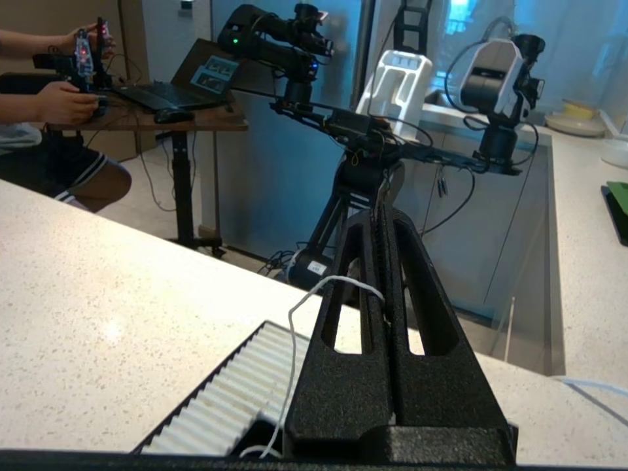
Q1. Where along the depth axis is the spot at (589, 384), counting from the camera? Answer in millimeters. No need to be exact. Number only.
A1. 391

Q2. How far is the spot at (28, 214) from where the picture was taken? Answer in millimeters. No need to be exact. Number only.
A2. 603

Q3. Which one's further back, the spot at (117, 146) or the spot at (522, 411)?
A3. spot at (117, 146)

